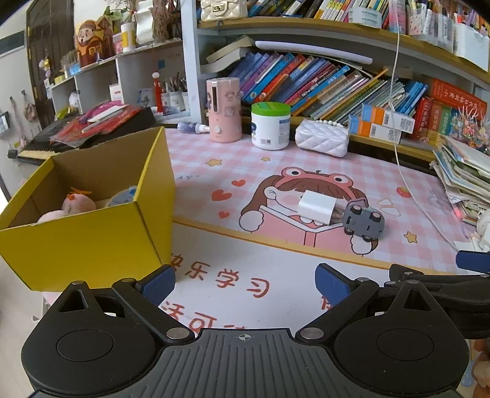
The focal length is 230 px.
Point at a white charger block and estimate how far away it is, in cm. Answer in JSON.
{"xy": [315, 206], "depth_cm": 30.8}
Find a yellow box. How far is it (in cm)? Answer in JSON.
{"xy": [101, 246], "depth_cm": 18.6}
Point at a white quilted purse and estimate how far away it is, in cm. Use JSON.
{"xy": [320, 136], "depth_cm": 46.2}
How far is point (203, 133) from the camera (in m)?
0.615
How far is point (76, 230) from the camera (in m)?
0.168
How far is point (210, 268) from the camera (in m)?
0.261
